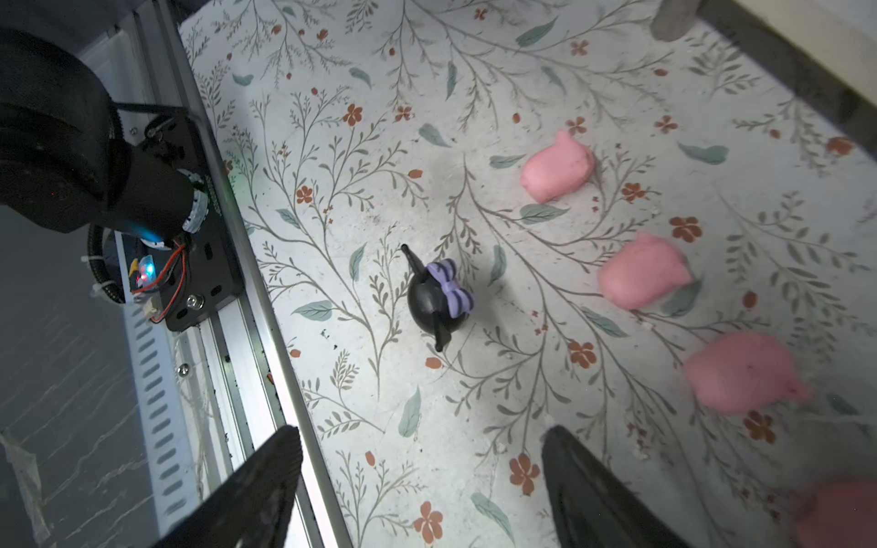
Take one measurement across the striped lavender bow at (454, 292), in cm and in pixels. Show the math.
True size ≈ 2.7 cm
Edge pixels: (439, 262), (464, 312)
Size in the image = √((464 − 439)² + (312 − 262)²) = 56 px
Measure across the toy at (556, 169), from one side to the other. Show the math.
True size ≈ 3.2 cm
Edge pixels: (539, 151), (575, 189)
Size in the image = √((575 − 539)² + (189 − 151)²) = 52 px
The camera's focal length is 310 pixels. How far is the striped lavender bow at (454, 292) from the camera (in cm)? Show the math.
Distance = focal length × true size / size in the image = 310 × 2.7 / 56 = 14.9 cm
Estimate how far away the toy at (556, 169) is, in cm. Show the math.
Distance = focal length × true size / size in the image = 310 × 3.2 / 52 = 19.1 cm
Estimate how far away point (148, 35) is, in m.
0.367
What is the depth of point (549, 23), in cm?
24.2
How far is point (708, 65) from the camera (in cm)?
20.6
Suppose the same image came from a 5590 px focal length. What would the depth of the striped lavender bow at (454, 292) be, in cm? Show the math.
Distance = focal length × true size / size in the image = 5590 × 2.7 / 56 = 269.5 cm
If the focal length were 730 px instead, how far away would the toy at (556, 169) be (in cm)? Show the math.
Distance = focal length × true size / size in the image = 730 × 3.2 / 52 = 44.9 cm
